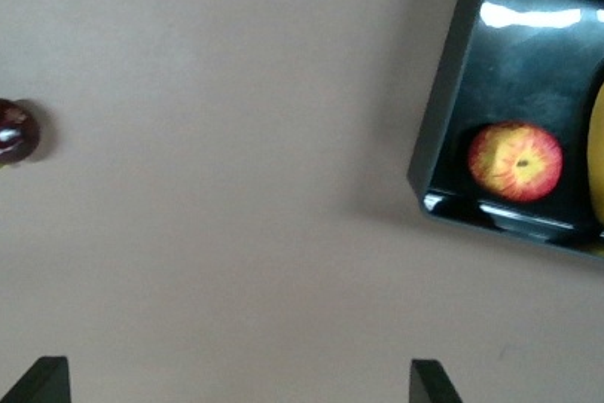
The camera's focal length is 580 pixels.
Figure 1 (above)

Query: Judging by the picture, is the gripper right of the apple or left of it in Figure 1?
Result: Left
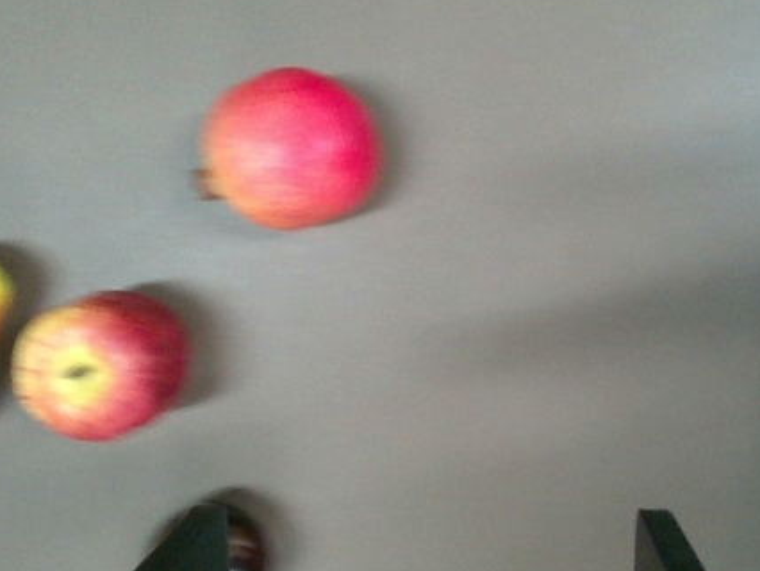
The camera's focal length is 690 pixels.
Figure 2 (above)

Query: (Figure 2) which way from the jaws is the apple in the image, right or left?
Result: Left
